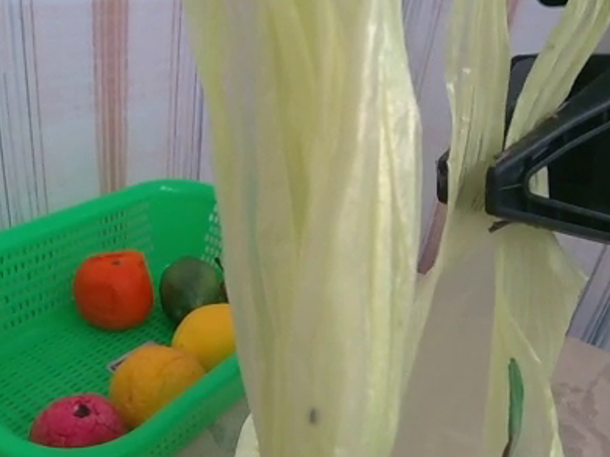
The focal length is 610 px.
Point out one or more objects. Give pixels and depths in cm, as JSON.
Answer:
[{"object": "pink-red fruit", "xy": [78, 420], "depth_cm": 39.0}, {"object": "green avocado", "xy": [187, 286], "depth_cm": 57.1}, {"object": "red-orange fruit", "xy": [113, 289], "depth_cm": 54.5}]

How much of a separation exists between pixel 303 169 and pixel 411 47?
2.408 ft

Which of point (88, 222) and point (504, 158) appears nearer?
point (504, 158)

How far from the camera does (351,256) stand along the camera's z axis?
0.07 meters

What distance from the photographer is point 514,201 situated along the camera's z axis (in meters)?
0.19

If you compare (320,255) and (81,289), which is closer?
(320,255)

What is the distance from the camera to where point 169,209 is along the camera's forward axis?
672 millimetres

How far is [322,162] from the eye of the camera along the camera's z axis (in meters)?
0.07

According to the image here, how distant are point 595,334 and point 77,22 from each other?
67.3 centimetres

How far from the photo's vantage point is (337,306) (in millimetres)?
70

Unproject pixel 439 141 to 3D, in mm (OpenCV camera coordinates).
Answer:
(169, -109, 782)

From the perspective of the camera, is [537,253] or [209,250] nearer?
[537,253]

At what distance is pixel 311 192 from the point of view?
0.07 m

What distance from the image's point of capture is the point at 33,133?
0.55 metres

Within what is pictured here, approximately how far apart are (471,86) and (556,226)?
59 mm

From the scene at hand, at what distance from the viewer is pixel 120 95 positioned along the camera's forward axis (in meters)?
0.63

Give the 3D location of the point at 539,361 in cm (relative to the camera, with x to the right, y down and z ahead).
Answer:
(8.6, 4.9, 22.3)

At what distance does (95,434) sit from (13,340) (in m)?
0.20
